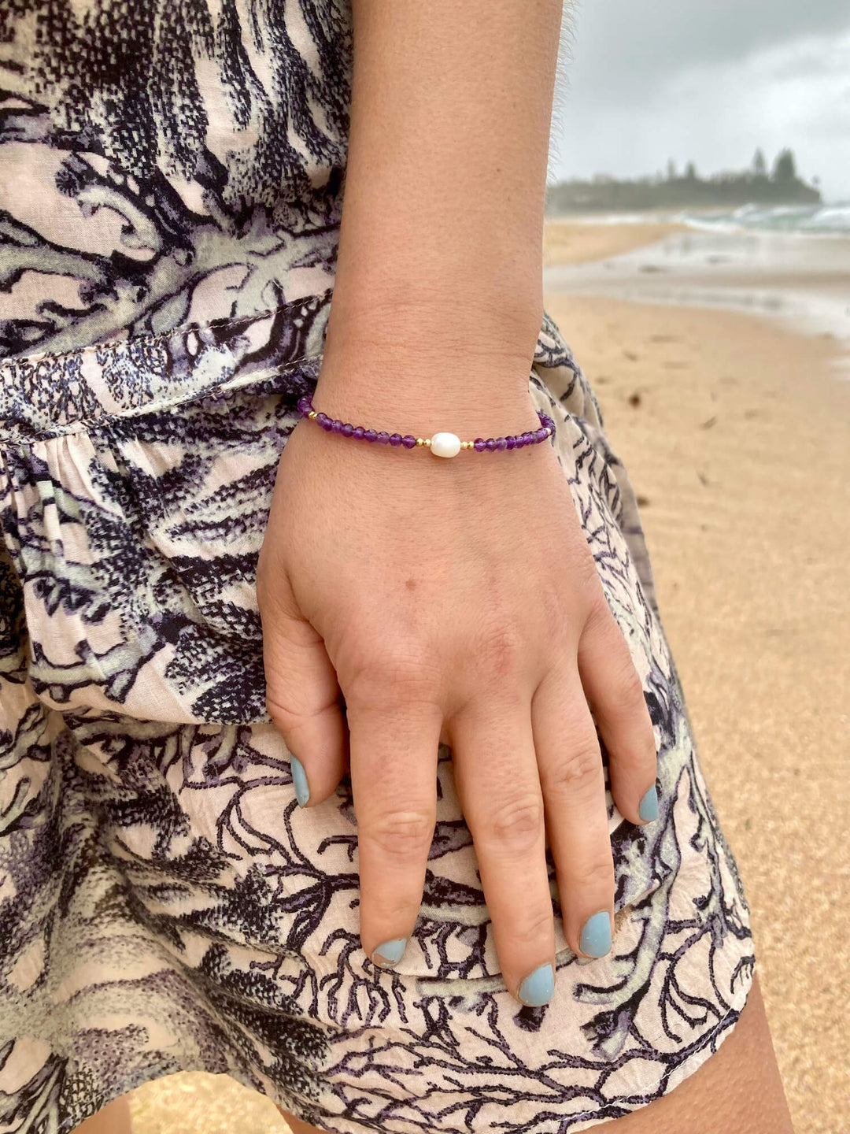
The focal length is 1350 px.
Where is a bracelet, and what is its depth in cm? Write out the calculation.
Position in the image: (434, 441)
Edge pixels: (301, 412), (545, 439)
Size in pixels = sqrt((545 - 301)^2 + (439 - 412)^2) = 245 px
True size: about 6.3 cm
Distance from the camera = focal length * true size / size in pixels = 1350 * 6.3 / 245 = 34.7 cm
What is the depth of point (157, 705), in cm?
36.3
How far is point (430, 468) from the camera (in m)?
0.345
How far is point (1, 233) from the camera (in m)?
0.357
